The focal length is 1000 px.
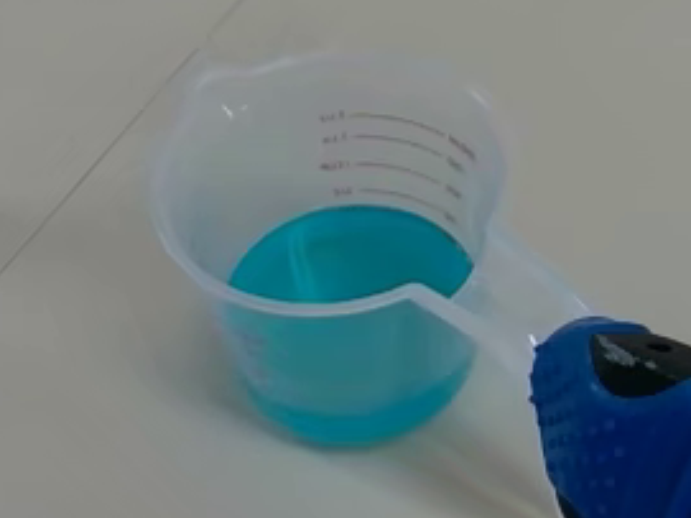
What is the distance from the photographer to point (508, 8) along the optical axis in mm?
416

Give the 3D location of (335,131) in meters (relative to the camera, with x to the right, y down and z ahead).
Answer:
(-0.004, -0.037, 0.297)

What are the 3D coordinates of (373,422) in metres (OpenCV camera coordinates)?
(0.008, 0.047, 0.286)

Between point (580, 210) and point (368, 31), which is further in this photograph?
point (368, 31)

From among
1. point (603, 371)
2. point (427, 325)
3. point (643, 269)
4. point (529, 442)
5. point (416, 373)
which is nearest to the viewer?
point (603, 371)

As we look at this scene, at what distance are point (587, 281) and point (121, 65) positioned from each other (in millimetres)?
216

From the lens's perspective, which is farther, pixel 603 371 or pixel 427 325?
pixel 427 325

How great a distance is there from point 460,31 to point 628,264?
129mm

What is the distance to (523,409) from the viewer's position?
0.302 m

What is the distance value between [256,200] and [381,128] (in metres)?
0.043

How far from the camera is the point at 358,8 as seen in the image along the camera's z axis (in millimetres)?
428

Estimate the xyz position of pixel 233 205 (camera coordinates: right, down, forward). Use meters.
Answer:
(-0.034, -0.016, 0.301)

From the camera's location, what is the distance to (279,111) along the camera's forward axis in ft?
0.955

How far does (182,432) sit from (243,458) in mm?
22

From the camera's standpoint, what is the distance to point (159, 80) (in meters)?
0.415

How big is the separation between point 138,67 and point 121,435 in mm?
177

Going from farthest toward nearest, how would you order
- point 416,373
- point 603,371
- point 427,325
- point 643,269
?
point 643,269, point 416,373, point 427,325, point 603,371

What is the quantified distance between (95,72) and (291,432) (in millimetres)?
199

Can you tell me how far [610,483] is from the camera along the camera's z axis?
0.100 m

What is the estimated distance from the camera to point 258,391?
0.290 m

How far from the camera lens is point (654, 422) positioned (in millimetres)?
94

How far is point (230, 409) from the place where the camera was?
31.3 centimetres
